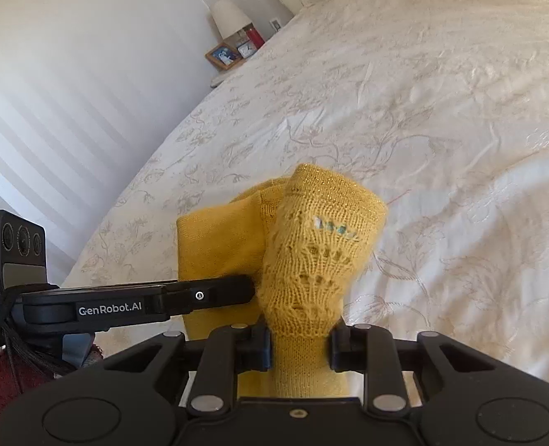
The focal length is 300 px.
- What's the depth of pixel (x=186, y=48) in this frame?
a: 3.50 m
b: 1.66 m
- b: 1.66 m
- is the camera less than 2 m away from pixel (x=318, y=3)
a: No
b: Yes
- b: Yes
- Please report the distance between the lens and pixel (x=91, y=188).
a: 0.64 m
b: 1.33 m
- b: 1.33 m
